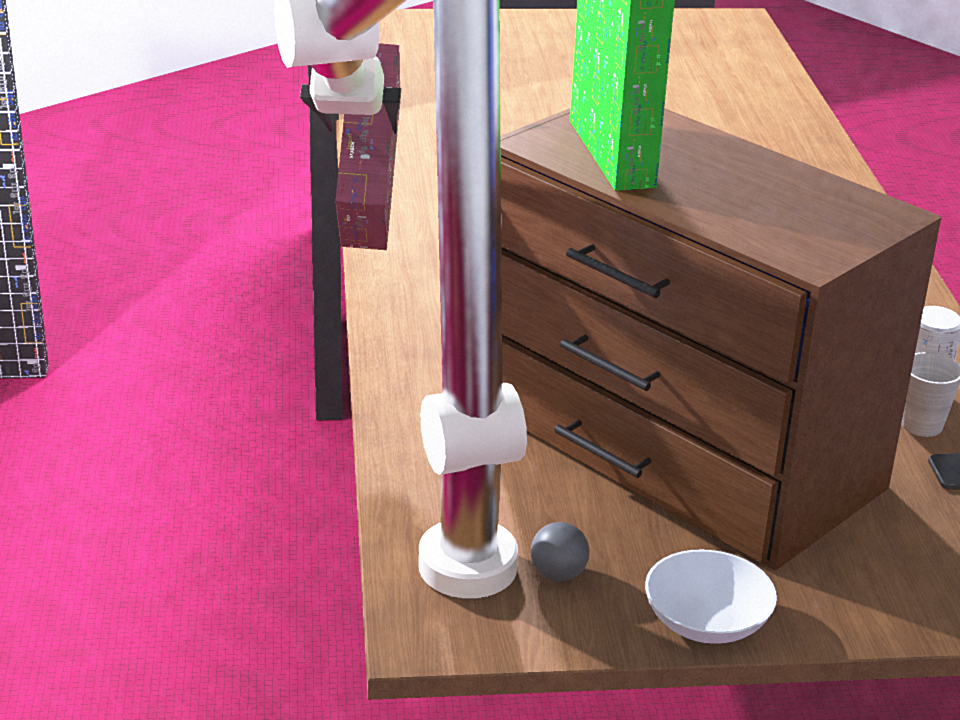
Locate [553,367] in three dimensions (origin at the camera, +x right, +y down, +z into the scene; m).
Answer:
(0.090, 0.009, 2.124)

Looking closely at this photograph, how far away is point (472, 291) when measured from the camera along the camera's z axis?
1770 millimetres

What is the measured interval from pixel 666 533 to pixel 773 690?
81.1 cm

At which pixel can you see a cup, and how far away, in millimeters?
[930, 393], 2191 millimeters

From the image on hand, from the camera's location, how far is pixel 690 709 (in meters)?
2.703

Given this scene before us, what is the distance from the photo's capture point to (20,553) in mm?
2978

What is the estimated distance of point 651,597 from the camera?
1895 mm

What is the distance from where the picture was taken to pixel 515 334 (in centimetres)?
214.6

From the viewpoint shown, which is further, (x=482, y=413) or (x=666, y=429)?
(x=666, y=429)

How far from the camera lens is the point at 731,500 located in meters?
1.981

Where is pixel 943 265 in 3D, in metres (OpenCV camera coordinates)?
(1.069, -0.218, 3.985)

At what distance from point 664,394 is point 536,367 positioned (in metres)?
0.205

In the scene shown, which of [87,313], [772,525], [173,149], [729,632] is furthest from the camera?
[173,149]

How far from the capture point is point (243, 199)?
163.57 inches

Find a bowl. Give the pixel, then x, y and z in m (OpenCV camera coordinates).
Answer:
(710, 595), at (0.259, 0.264, 1.940)

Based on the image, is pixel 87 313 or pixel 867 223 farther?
pixel 87 313

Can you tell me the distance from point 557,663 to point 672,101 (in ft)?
5.072

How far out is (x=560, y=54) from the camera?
3.318 m

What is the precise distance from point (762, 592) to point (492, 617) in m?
0.300
